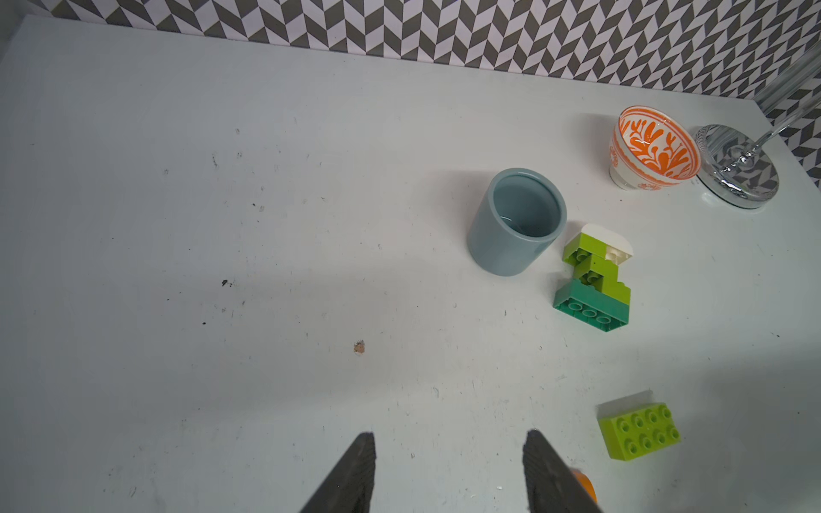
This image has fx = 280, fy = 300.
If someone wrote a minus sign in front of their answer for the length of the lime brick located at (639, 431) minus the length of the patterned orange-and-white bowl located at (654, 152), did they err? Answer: no
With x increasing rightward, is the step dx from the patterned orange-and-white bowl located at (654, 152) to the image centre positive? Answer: no
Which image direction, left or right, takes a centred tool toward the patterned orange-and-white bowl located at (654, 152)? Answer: right
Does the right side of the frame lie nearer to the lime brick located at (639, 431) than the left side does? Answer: yes
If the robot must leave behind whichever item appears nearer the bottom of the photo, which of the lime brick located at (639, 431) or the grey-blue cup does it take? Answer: the grey-blue cup
